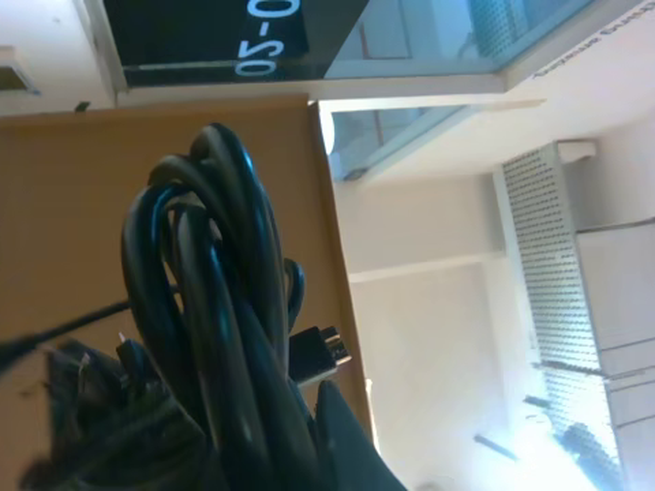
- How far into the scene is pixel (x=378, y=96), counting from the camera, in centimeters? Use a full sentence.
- The z-distance from the camera to pixel (x=378, y=96) is 108.3 cm.
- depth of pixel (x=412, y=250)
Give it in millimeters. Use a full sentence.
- From the viewpoint of this photo, pixel (x=412, y=250) is 2297 mm away.
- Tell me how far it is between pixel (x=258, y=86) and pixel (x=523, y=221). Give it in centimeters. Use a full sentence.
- The distance from pixel (x=258, y=86) to pixel (x=523, y=221) is 153.5 cm.
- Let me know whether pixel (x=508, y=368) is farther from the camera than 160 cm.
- Yep
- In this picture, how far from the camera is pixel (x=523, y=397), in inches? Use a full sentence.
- The depth of pixel (x=523, y=397) is 91.1 in.
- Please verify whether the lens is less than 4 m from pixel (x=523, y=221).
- Yep
